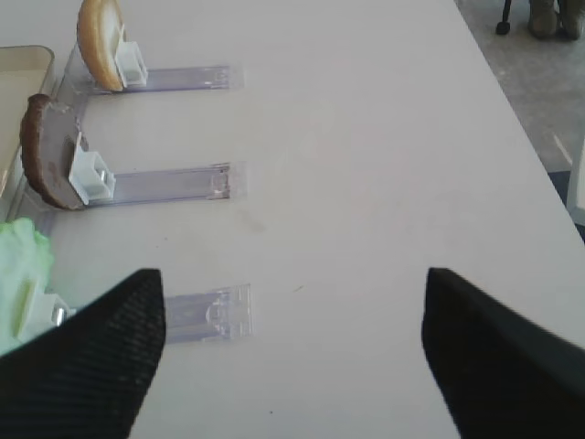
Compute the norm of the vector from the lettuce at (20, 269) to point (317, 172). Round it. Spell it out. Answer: twenty-four centimetres
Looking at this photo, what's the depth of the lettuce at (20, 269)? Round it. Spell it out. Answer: twenty-eight centimetres
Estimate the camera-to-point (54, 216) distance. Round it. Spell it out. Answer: thirty-eight centimetres
